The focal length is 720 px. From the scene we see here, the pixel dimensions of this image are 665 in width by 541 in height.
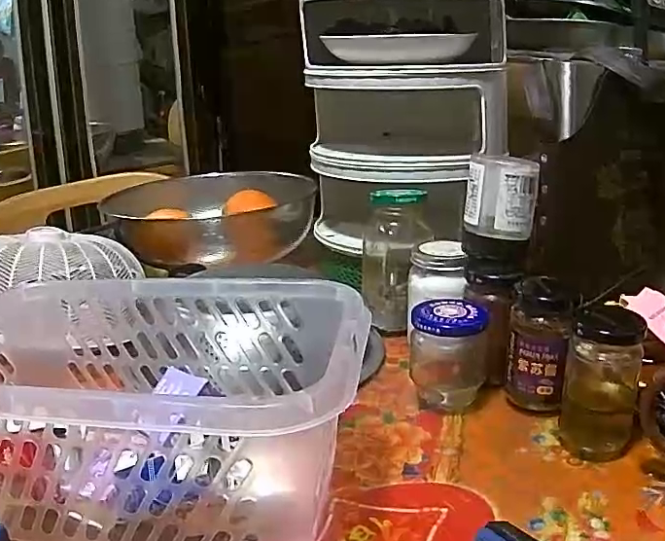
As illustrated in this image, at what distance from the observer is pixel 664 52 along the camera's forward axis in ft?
3.573

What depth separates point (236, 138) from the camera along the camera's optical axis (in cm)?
154.2

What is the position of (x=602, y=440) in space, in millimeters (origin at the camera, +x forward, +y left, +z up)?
(518, -210, -124)

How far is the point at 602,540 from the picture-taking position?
1.417ft

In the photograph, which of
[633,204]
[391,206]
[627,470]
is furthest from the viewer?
[391,206]

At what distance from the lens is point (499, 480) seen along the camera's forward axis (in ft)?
1.655

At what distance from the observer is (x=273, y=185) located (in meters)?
1.069

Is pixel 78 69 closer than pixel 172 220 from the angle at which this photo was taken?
No

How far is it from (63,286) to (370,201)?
0.363 m

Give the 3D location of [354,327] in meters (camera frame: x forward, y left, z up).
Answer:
(0.443, -0.013, -0.035)

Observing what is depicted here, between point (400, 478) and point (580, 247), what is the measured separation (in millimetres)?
277

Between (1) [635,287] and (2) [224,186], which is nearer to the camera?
(1) [635,287]

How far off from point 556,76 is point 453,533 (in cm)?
40.3

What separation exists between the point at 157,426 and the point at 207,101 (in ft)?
4.025

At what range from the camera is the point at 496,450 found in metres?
0.541

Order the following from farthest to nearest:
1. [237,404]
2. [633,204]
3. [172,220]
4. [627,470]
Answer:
[172,220] → [633,204] → [627,470] → [237,404]

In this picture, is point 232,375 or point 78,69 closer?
point 232,375

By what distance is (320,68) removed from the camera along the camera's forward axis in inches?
31.39

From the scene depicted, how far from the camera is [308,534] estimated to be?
0.412m

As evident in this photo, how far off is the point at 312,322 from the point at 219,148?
42.56 inches

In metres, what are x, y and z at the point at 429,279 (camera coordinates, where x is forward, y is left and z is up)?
(0.664, -0.089, -0.008)

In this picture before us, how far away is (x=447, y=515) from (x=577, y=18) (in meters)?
0.865

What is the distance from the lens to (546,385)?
0.576 m
